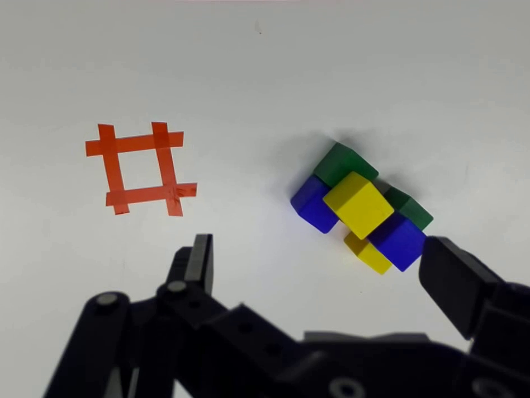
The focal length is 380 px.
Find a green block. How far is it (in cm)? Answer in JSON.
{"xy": [342, 161], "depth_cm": 45.3}
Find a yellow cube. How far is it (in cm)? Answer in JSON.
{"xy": [354, 199], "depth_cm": 41.4}
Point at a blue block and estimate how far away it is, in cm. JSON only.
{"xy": [312, 209], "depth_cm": 46.6}
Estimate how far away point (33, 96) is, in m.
0.45
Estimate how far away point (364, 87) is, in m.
0.48
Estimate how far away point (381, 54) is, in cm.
47.0
